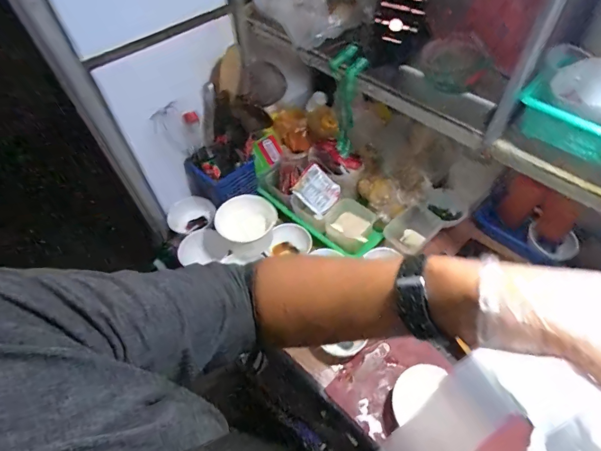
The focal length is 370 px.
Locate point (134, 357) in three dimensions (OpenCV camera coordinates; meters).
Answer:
(-0.110, 0.089, 0.263)

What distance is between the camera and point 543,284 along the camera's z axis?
0.23 metres

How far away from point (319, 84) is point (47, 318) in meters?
0.75

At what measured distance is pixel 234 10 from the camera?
0.70 meters

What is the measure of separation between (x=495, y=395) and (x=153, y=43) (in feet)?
2.25

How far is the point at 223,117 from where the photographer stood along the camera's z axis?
2.406 ft

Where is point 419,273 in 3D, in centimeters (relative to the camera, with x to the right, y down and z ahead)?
(8.8, 3.5, 26.9)

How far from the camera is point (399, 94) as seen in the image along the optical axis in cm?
56.3

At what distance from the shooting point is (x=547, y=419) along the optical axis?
18.0 cm

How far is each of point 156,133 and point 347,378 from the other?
22.78 inches

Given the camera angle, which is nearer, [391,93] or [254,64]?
[391,93]

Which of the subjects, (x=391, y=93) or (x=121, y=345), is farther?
(x=391, y=93)

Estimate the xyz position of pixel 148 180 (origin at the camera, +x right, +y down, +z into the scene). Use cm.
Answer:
(-31.9, -9.6, 82.2)

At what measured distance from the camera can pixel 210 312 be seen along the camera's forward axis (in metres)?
0.35

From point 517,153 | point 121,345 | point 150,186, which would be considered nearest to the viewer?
point 121,345

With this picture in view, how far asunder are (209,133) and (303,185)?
217mm

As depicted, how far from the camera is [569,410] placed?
0.18m

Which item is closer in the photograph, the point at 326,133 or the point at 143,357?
the point at 143,357

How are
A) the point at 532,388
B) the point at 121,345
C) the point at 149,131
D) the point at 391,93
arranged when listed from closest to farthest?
the point at 532,388 < the point at 121,345 < the point at 391,93 < the point at 149,131

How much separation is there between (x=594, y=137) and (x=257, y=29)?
0.56 meters

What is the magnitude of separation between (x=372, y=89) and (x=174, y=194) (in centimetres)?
49.5

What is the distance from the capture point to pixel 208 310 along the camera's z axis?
346 millimetres

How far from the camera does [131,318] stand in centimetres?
27.9
